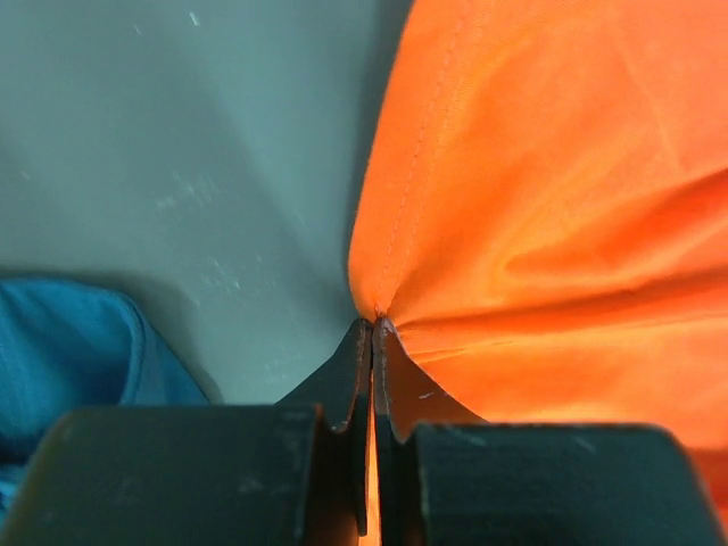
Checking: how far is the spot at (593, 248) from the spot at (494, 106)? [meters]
0.053
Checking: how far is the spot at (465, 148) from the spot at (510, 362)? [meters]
0.072
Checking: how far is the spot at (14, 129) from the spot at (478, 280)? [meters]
0.134
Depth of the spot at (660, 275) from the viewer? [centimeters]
13.9
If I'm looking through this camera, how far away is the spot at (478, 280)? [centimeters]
13.3
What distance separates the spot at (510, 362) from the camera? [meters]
0.149
